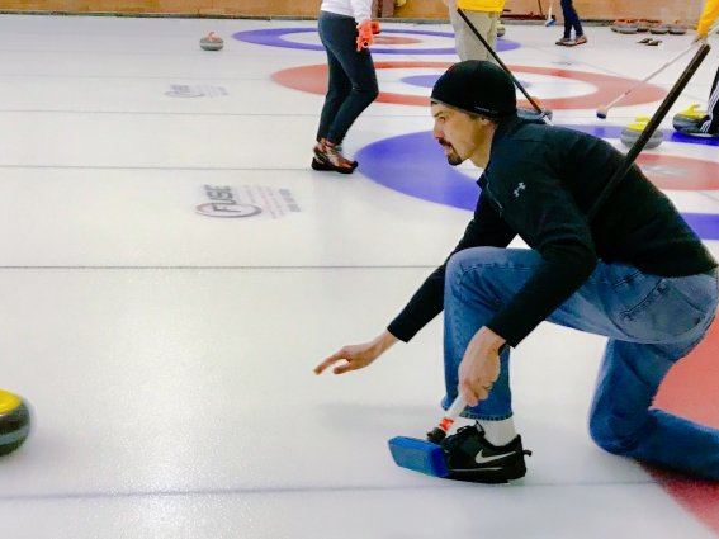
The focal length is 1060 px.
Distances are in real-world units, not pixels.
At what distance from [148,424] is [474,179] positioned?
3.43 m

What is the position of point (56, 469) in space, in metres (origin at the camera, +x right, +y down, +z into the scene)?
(-0.72, 0.47, 2.48)

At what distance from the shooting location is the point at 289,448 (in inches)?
105

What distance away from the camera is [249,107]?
787 cm

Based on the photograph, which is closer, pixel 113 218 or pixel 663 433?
pixel 663 433

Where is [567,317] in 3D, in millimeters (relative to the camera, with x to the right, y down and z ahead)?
(476, 111, 2446)

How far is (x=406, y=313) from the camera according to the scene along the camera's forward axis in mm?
2547

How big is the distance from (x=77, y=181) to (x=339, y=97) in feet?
4.79

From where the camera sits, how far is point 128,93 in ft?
27.1

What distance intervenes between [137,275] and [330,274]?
2.39ft

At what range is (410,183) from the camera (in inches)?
222

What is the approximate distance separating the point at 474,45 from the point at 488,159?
495cm

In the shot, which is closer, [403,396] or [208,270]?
[403,396]

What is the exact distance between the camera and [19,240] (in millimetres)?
4270

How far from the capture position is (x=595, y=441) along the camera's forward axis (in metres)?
2.74

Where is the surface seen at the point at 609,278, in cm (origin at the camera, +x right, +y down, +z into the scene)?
(54, 2, 232)

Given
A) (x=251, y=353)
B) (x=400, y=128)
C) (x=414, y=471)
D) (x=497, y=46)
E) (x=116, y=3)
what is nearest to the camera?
(x=414, y=471)

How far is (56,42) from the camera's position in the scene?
11769 millimetres

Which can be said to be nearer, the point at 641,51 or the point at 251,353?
the point at 251,353

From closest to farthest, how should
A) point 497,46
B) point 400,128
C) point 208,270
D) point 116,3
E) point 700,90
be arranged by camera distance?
1. point 208,270
2. point 400,128
3. point 700,90
4. point 497,46
5. point 116,3

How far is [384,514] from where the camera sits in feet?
7.79

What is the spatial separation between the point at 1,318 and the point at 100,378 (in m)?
0.61

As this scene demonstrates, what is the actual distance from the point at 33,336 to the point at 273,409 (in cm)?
90
